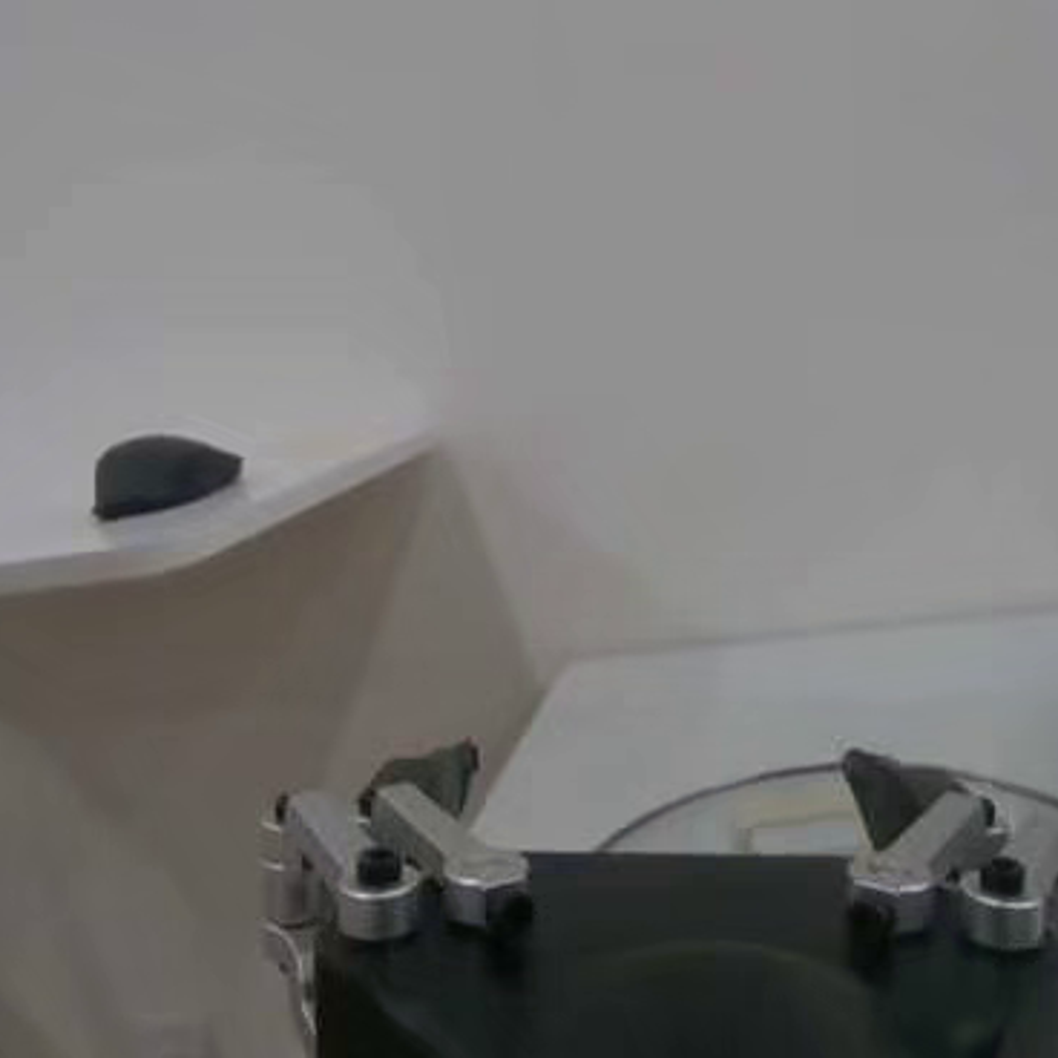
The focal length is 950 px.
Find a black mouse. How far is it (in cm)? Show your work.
Pixel: (159, 472)
Opposite edges: (95, 484), (236, 456)
Size in pixels = √((236 - 95)² + (484 - 456)²) = 144 px
Physical size ≈ 8.2 cm
Distance = focal length · physical size / size in pixels = 950 · 8.2 / 144 = 54.1 cm
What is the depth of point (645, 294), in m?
0.697
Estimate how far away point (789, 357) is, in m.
0.697
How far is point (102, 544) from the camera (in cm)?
46.3
